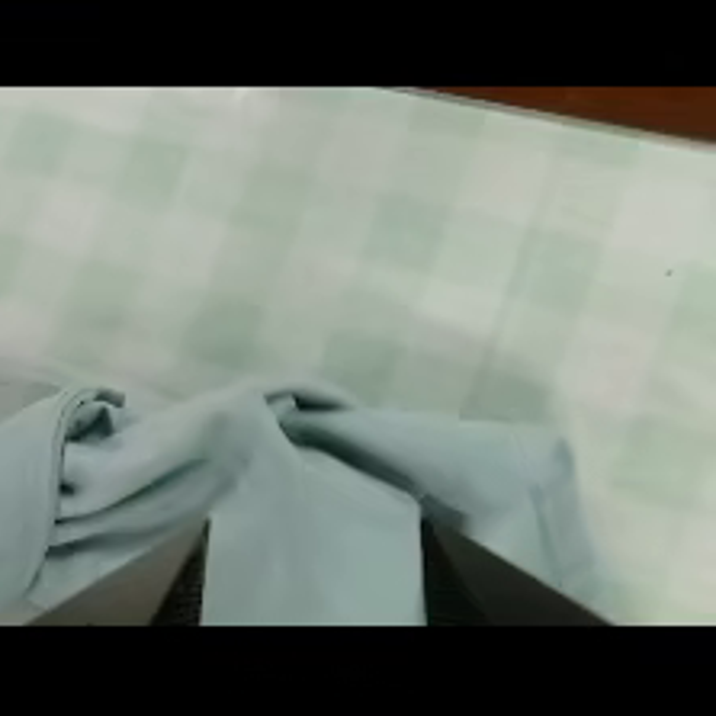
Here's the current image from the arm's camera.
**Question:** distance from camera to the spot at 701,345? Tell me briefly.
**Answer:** Roughly 35 cm.

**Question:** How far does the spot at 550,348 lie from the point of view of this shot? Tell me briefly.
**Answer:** Somewhere near 36 cm.

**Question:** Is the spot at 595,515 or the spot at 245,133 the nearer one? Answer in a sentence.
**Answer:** The spot at 595,515 sits closer.

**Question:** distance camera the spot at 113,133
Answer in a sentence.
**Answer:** The spot at 113,133 sits about 42 cm away.

